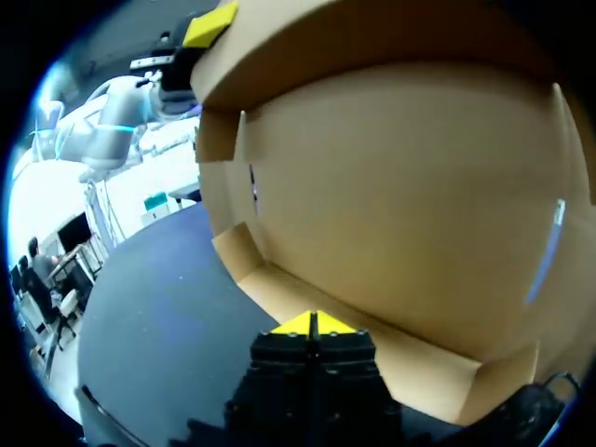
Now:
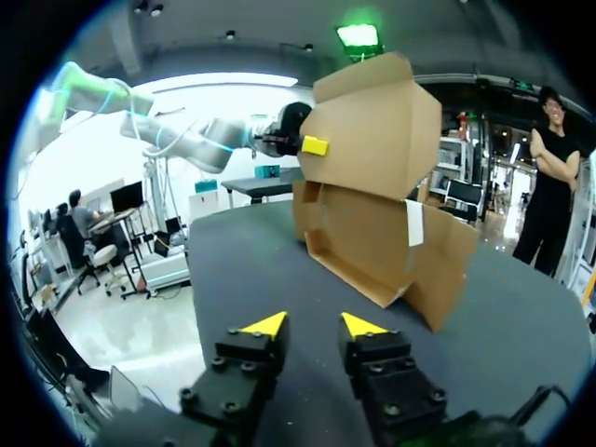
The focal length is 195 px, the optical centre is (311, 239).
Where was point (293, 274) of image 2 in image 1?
[199, 348]
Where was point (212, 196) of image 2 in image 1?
[164, 210]
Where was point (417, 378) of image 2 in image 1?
on the gripper
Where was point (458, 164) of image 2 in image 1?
hidden
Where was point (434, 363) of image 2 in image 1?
out of view
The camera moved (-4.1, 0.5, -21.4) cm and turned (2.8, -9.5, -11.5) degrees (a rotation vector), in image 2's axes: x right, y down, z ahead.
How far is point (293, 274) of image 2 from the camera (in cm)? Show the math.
Match in image 1: (199, 348)
Lens distortion: too large to triangulate
Depth by eye ≈ 32.2 cm
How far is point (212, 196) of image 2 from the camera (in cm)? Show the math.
Match in image 1: (164, 210)
Lens distortion: too large to triangulate
Depth by eye ≈ 252.1 cm
